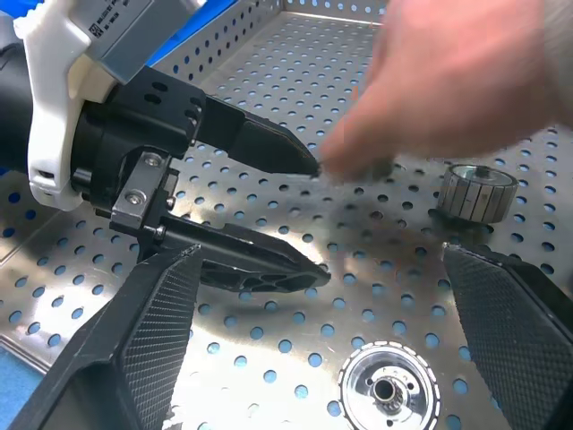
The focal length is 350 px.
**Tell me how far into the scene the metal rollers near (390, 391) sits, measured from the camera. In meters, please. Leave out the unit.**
0.13

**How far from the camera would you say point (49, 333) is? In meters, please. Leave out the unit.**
0.17

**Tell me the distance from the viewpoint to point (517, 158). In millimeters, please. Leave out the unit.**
237

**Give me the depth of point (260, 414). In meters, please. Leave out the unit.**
0.15

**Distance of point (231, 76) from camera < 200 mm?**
no

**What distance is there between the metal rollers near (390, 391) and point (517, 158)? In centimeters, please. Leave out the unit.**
19

